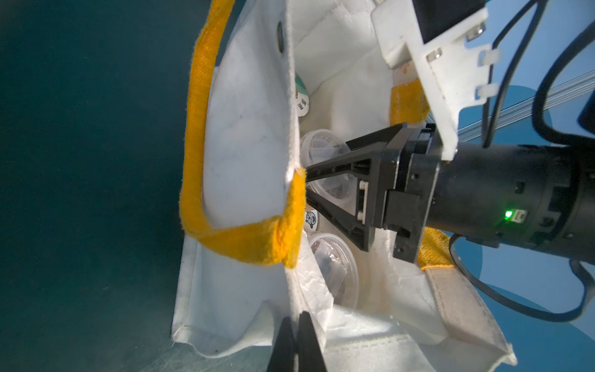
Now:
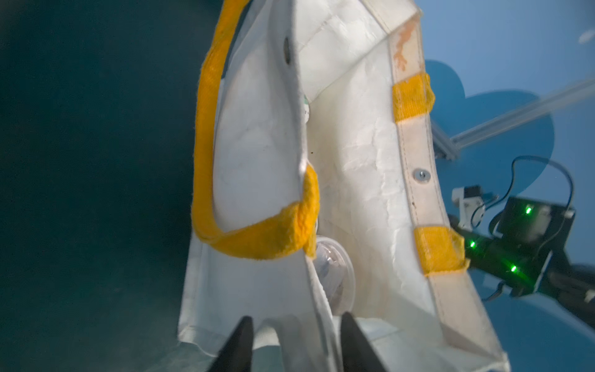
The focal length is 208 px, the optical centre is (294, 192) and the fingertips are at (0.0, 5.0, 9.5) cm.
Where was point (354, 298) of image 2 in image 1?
[358, 296]
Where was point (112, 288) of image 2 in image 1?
[101, 287]
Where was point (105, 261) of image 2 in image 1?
[93, 259]
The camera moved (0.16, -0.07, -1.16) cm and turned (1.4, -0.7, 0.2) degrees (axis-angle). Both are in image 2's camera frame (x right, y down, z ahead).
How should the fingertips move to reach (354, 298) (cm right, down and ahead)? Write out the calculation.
In image 1: (358, 296)
Lens distortion: small
With the camera's turn undone = (358, 296) rotated by (-1.4, 0.7, -0.2) degrees = (362, 303)
Shift in x = 362 − 354 = 8 px, too small to triangulate
Depth by eye ≈ 23.4 cm
Right of the camera ≈ 6.8 cm
Down from the camera ≈ 11.2 cm
From the fingertips = (right, down, depth) − fingertips = (6.8, 11.2, 23.4) − (0.0, 5.0, 9.5) = (6.8, 6.2, 13.9) cm
Would closing now pinch that exact spot? no
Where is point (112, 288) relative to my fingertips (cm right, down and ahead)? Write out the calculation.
In image 1: (101, 287)
Lens distortion: small
With the camera's turn undone = (101, 287) rotated by (-1.4, 0.7, -0.2) degrees = (104, 293)
Shift in x = 104 − 112 = -8 px, too small to triangulate
Depth by eye ≈ 20.1 cm
Right of the camera ≈ -17.7 cm
Down from the camera ≈ 8.7 cm
From the fingertips = (right, down, depth) − fingertips = (-17.7, 8.7, 20.1) − (0.0, 5.0, 9.5) = (-17.7, 3.7, 10.6) cm
Would closing now pinch that exact spot? no
